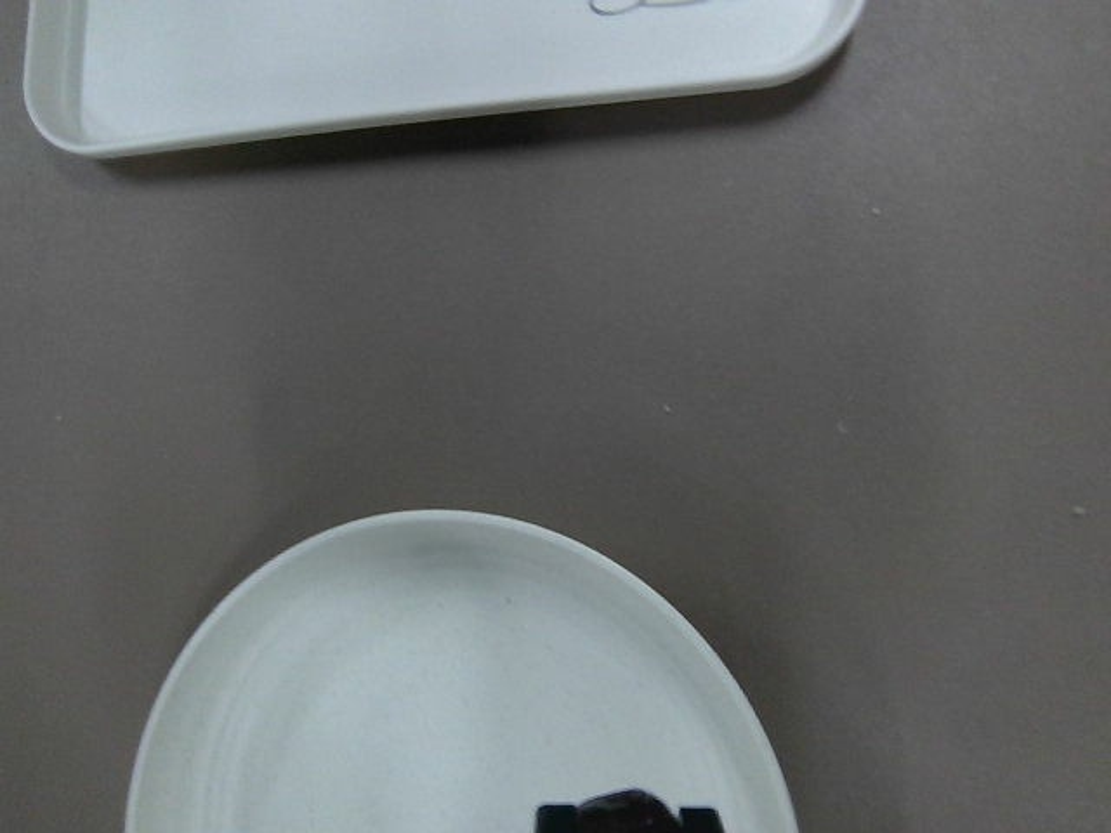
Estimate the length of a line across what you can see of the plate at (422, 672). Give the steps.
Physical size: about 15.8 cm
Edge pixels: (172, 671), (726, 671)
Size in pixels = 726 - 172 = 554 px
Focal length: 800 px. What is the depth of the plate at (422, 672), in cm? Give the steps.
Depth = focal length * physical size / size in pixels = 800 * 15.8 / 554 = 22.8 cm
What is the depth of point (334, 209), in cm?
27.1
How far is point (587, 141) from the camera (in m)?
0.257
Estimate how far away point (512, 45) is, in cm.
26.5
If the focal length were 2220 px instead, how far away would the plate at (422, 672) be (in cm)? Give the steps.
Depth = focal length * physical size / size in pixels = 2220 * 15.8 / 554 = 63.3 cm
